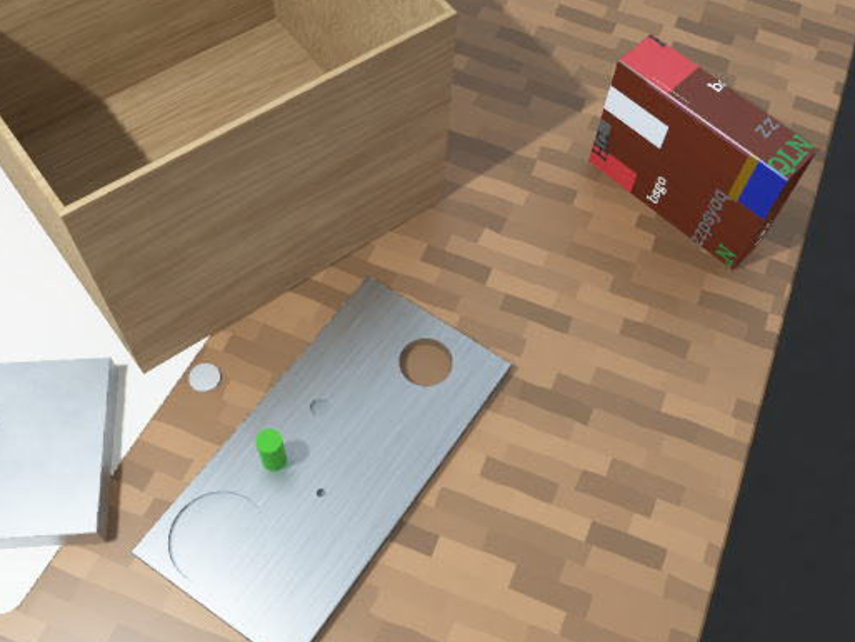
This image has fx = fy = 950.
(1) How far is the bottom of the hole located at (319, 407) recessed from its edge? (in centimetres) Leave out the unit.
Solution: 0.4
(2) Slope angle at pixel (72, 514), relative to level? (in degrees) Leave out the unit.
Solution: 0
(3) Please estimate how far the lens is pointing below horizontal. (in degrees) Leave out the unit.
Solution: 61
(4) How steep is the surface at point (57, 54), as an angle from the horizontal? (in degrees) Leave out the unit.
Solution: 90
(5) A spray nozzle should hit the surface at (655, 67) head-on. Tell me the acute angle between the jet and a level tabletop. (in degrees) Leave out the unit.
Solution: 90
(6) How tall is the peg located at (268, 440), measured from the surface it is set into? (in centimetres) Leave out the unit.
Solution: 2.8
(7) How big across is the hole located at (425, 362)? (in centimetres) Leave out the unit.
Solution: 3.2
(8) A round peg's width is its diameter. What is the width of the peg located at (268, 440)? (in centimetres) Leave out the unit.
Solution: 1.4
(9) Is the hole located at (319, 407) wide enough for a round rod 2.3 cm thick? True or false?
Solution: False.
